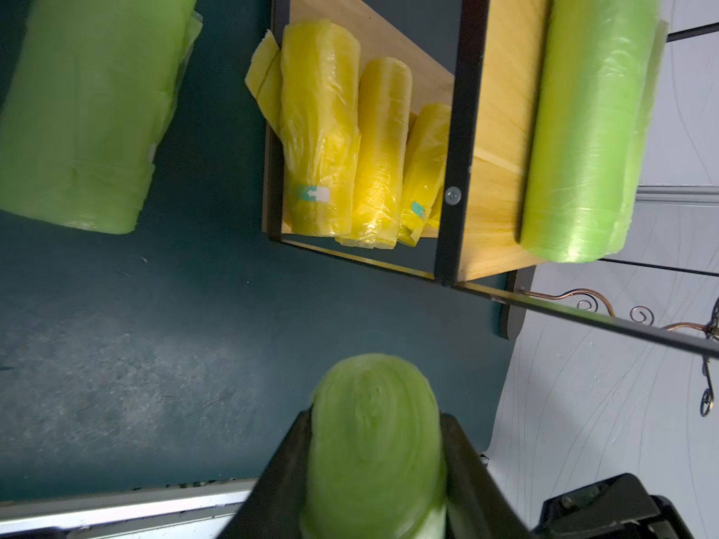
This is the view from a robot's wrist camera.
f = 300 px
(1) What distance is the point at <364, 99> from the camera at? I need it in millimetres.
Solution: Looks like 238 millimetres.
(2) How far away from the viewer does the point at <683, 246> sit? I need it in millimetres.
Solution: The depth is 659 millimetres.
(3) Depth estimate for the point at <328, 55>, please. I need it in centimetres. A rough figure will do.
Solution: It's roughly 19 centimetres from the lens.
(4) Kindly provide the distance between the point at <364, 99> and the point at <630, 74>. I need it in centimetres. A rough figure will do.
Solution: ~17 centimetres
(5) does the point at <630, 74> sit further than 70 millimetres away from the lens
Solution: Yes
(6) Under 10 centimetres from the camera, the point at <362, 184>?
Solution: No
